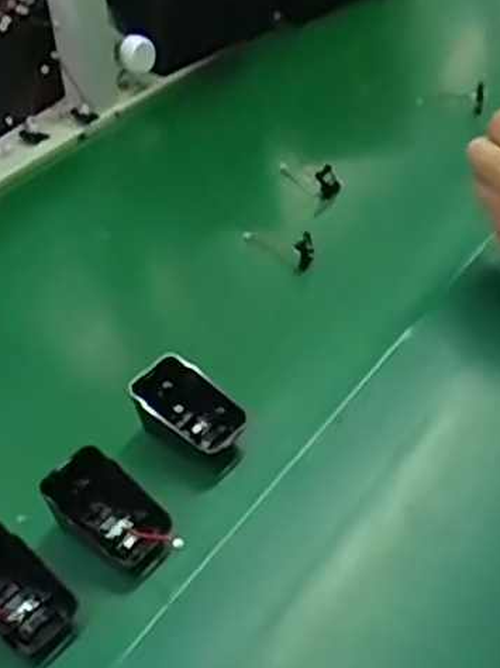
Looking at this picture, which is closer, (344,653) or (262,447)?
(344,653)

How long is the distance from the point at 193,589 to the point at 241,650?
1.91 inches

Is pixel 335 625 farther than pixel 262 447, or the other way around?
pixel 262 447

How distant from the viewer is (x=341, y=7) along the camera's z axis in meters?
1.113

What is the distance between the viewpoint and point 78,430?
103.4 centimetres

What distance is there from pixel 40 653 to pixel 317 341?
669 millimetres

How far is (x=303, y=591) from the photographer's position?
43.7 centimetres

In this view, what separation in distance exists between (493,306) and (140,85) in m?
0.458

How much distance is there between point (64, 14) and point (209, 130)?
0.598 feet

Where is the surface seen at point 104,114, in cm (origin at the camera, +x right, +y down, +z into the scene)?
(-14.1, -20.6, 88.7)

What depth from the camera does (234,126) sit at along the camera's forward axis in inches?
38.02

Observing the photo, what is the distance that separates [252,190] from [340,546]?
24.28 inches

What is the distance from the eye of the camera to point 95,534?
45.8cm

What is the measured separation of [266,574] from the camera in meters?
0.447

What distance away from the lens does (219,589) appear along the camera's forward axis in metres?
0.440

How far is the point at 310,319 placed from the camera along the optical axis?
1.027 metres

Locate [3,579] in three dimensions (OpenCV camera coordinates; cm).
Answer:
(-13.1, 13.1, 43.1)

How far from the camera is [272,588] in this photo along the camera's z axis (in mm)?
441

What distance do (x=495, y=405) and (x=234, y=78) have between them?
1.670 feet

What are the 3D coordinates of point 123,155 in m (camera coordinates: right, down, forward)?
(-0.128, -0.173, 0.912)
